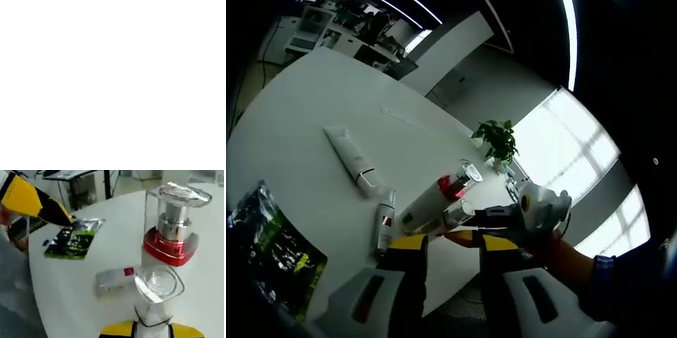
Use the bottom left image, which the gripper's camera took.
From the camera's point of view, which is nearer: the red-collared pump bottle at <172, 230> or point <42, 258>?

The red-collared pump bottle at <172, 230>.

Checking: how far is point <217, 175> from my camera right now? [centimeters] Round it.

118 cm.

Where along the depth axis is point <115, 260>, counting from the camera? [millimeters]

267 mm.

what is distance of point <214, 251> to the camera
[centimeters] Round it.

25 cm.

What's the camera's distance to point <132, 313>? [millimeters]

186 mm.

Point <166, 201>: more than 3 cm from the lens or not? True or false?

True.

